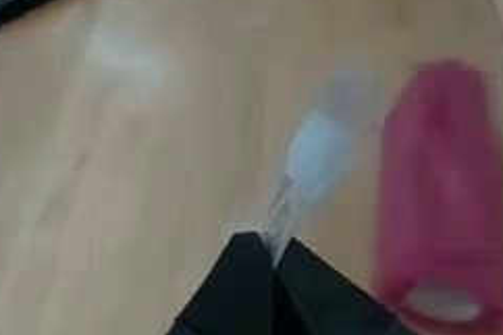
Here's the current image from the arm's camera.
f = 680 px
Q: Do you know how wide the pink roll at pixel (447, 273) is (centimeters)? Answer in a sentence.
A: In reality, the pink roll at pixel (447, 273) is 4.3 centimeters wide.
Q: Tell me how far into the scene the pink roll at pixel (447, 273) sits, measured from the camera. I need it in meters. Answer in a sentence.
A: The z-distance from the camera to the pink roll at pixel (447, 273) is 0.227 meters.
